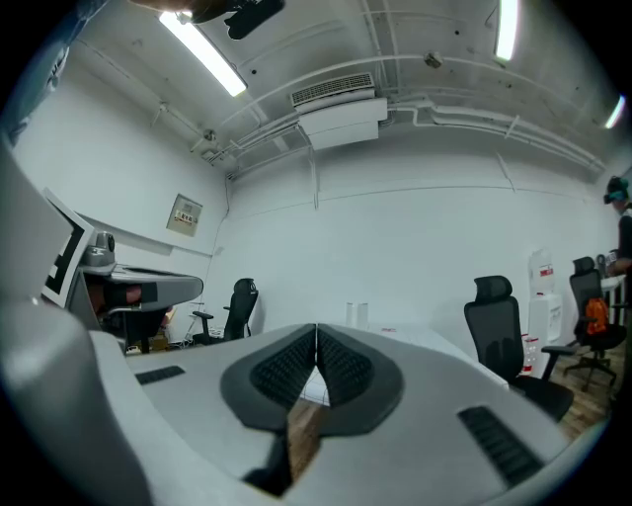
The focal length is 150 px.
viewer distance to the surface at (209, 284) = 215 centimetres
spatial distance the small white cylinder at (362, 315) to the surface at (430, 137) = 235 centimetres
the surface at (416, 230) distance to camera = 130 centimetres
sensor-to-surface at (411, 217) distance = 134 centimetres
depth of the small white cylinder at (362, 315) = 82 centimetres
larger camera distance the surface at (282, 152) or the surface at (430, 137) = The surface at (282, 152)
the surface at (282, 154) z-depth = 201 centimetres
